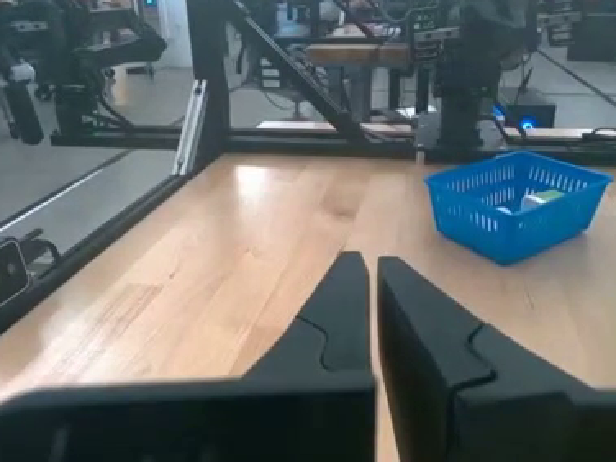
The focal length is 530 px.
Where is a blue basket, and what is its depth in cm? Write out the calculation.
Pixel: (552, 225)
Edges: (438, 228), (612, 180)
Apparent size = √((612 - 438)² + (228 - 180)²) = 180 px
Actual size ≈ 17.0 cm
Distance from the camera = focal length · actual size / apparent size = 530 · 17.0 / 180 = 50.1 cm
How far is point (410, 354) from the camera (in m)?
0.076
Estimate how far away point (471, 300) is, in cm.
42.2
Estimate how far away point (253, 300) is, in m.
0.427
